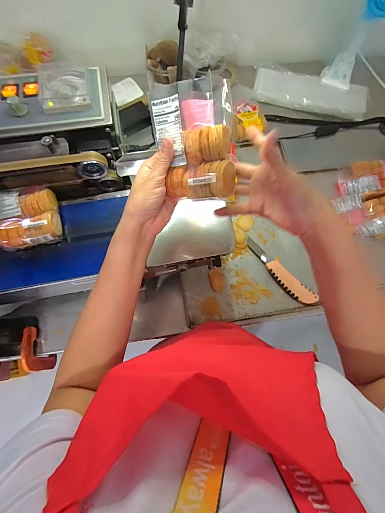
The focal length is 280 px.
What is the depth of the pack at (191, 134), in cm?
33.9
